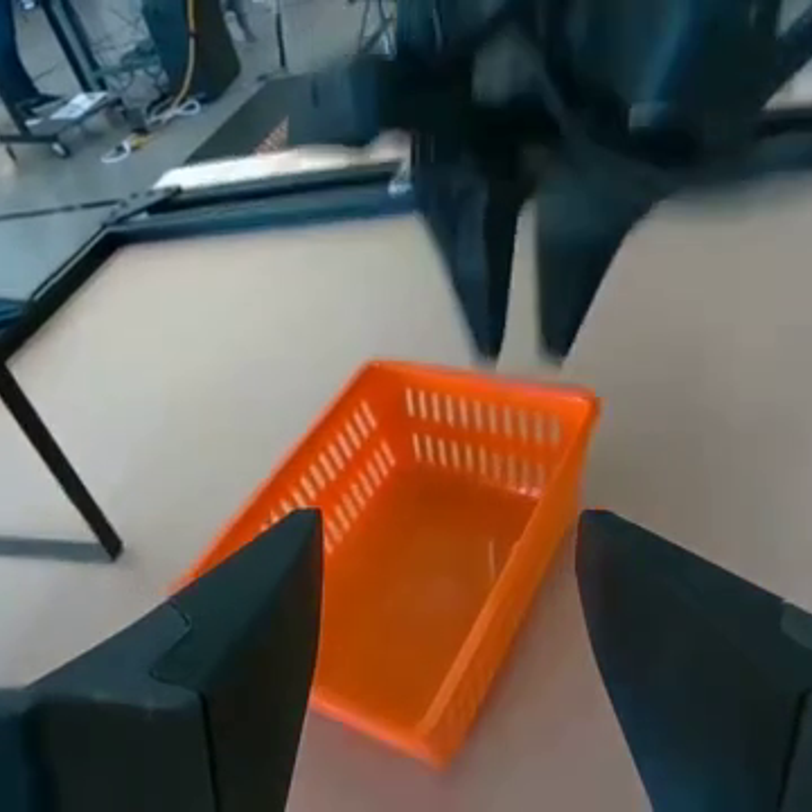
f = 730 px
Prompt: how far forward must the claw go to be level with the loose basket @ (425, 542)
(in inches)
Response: 7.4 inches

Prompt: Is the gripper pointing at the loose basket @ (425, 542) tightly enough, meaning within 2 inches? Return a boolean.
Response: False

